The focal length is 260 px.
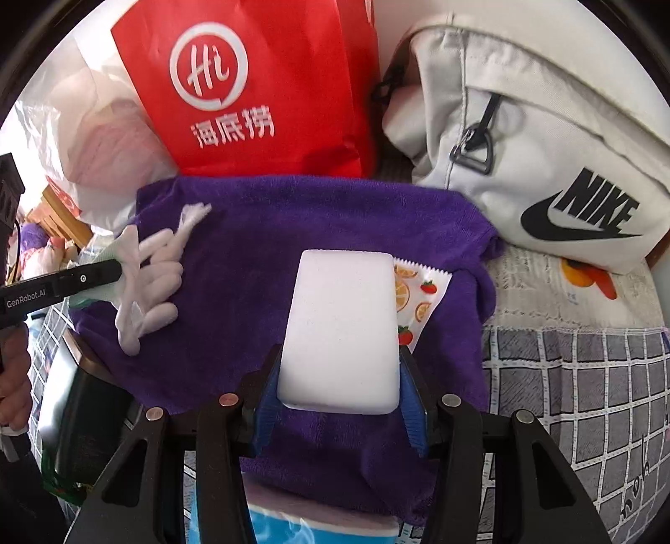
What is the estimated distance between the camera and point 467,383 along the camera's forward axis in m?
0.11

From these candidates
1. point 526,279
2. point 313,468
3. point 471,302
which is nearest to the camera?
point 313,468

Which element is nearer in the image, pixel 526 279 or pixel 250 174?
pixel 526 279

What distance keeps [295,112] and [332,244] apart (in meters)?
0.11

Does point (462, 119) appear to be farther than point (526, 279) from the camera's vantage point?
No

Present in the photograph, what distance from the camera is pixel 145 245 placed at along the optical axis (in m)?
0.19

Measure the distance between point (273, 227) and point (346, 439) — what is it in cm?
17.8

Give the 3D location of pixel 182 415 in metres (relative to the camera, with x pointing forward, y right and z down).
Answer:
(0.068, -0.054, 0.045)

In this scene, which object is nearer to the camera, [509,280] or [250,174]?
[509,280]

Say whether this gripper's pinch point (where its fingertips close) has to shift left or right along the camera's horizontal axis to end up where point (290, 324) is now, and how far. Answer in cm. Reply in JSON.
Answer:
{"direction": "left", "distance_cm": 2.4}

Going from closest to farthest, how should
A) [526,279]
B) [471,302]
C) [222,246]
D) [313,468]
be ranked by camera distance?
1. [313,468]
2. [471,302]
3. [526,279]
4. [222,246]

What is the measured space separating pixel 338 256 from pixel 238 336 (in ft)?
0.31

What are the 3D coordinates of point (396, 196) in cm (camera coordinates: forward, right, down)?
(18.7, 4.3, -6.8)

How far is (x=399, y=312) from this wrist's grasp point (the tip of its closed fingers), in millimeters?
44

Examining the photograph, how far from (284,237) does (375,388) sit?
154mm

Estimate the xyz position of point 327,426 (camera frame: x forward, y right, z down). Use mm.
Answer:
(130, -8, 80)

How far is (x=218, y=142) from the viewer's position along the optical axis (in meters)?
0.20

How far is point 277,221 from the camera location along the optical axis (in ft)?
0.73

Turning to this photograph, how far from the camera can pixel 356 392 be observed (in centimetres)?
9.4

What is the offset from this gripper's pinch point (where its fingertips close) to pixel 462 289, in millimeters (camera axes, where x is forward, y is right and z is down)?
(7, 69, -34)

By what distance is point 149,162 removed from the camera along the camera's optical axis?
22.8 cm

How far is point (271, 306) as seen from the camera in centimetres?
17.8

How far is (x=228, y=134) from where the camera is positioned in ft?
0.62

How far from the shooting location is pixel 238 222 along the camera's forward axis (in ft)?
0.76

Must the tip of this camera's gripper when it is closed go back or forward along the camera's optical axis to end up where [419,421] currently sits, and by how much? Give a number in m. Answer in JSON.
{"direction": "back", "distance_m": 0.057}

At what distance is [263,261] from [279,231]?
3.3 centimetres

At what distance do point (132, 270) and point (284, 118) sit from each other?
0.18m
